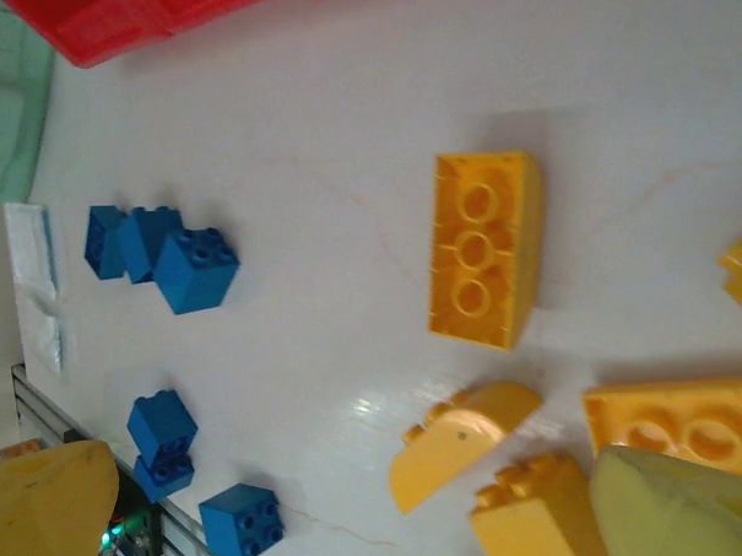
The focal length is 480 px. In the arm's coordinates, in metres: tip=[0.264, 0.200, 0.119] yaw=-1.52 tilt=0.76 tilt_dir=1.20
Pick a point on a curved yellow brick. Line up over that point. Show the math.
Curved yellow brick: at (462, 428)
Going straight down, the gripper lands at: (545, 349)
Error right in the image ≈ -0.015 m
Error up in the image ≈ -0.024 m
Image right, in the arm's axes = (cos(yaw), sin(yaw)) = (cos(-1.52), sin(-1.52)) = (0.051, -0.999)
Image up, in the arm's axes = (-sin(yaw), cos(yaw)) = (0.999, 0.051)
Move = error right × image right + error up × image up = -0.015 × (0.051, -0.999) + (-0.024) × (0.999, 0.051) = (-0.025, 0.014) m
Target = tip + move = (0.264, 0.200) + (-0.025, 0.014) = (0.239, 0.214) m
Distance to move = √((-0.025)² + 0.014²) = 0.029 m
Already lined up (within 0.02 m)? 0.029 ≥ 0.02, so no
